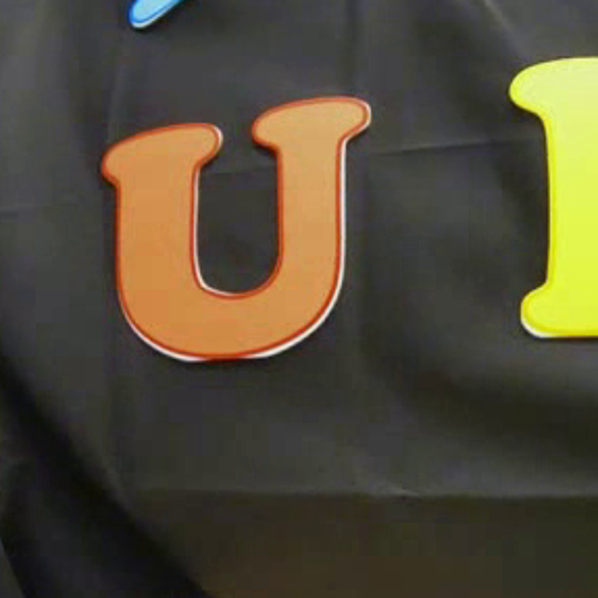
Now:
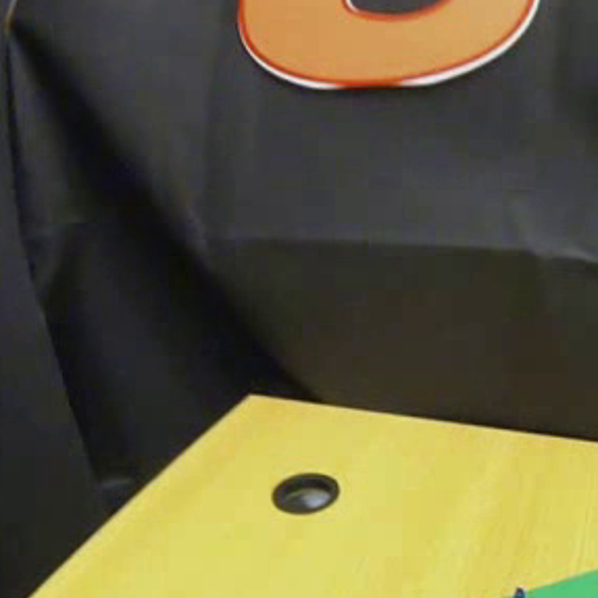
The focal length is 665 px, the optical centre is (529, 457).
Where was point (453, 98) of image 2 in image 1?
[289, 365]
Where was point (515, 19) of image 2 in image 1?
[326, 295]
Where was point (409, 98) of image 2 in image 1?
[257, 367]
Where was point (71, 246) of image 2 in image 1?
[18, 484]
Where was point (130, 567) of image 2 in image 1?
out of view
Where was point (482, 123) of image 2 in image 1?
[314, 385]
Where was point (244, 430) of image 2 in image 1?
out of view
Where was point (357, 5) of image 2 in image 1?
[206, 282]
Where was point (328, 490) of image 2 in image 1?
out of view
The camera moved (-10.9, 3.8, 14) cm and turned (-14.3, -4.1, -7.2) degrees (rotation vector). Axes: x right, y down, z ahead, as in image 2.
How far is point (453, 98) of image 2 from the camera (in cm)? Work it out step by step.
Same point in image 1: (289, 365)
Lens distortion: too large to triangulate
Estimated depth ≈ 44.1 cm
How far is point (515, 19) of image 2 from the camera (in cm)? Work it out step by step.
Same point in image 1: (326, 295)
Lens distortion: too large to triangulate
Estimated depth ≈ 40.1 cm
